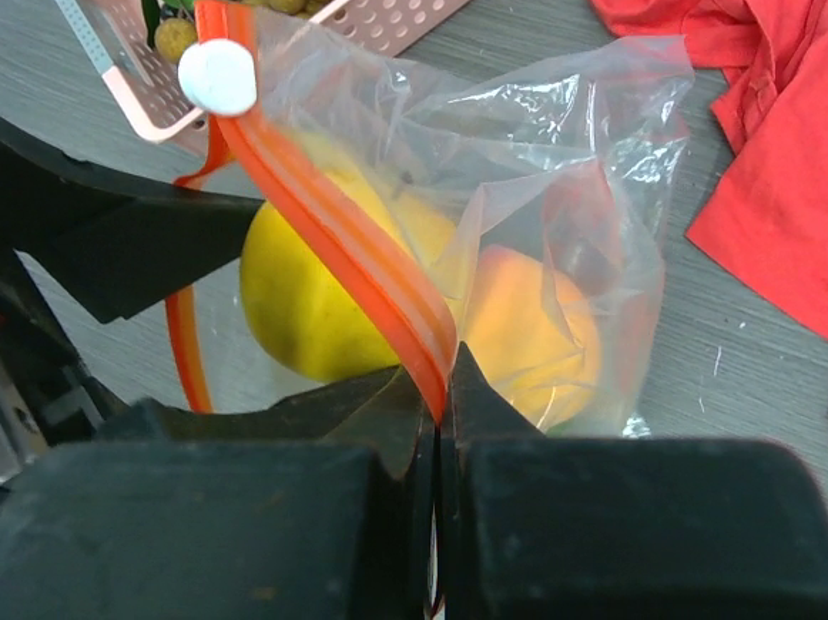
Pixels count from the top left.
the white slider distance from lens - 12.3 centimetres
the white slider width, estimated - 1.6 centimetres
